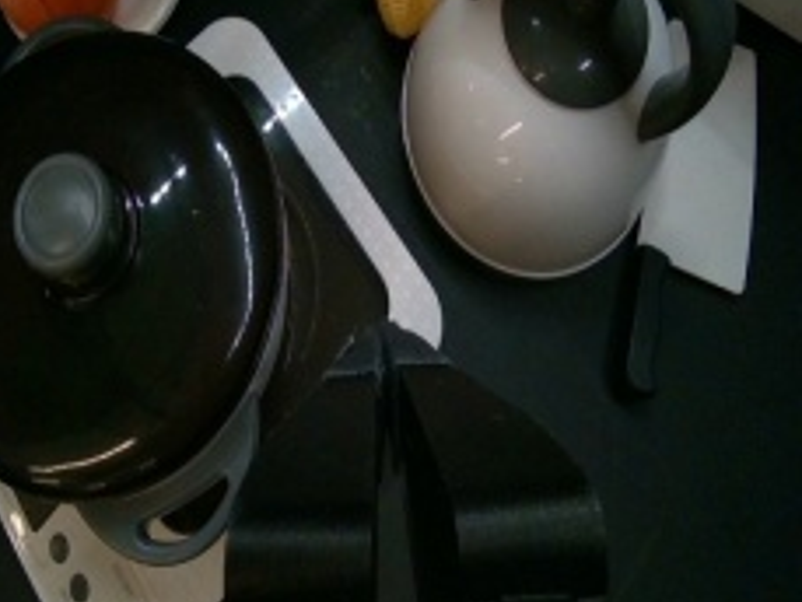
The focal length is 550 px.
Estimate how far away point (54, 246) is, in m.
0.13
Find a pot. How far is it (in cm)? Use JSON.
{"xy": [99, 260], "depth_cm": 13.9}
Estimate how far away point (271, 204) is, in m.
0.16
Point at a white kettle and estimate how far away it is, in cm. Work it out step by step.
Pixel: (548, 78)
Edges: (412, 61), (731, 51)
Apparent size = √((731 - 412)² + (61 - 51)²) = 319 px
True size ≈ 11.6 cm
Distance from the camera = focal length × true size / apparent size = 550 × 11.6 / 319 = 20.0 cm
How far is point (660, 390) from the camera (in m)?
0.25
